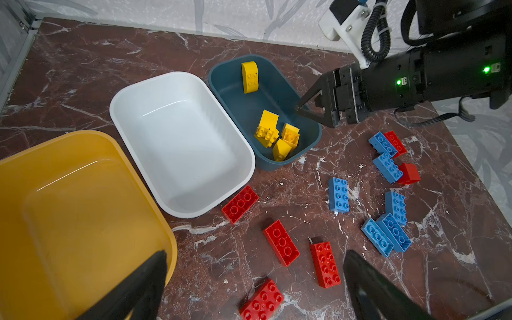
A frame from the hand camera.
What distance is the white tub at pixel [191, 151] from the robot's fingertips?
Answer: 294 mm
how much do we shift the wrist sideways to center the fingers on the mustard yellow container at pixel [84, 226]
Answer: Left 253 mm
Does the TCP fall short of the mustard yellow container at pixel [84, 226] after 80 mm along its heading? (yes/no)
Answer: Yes
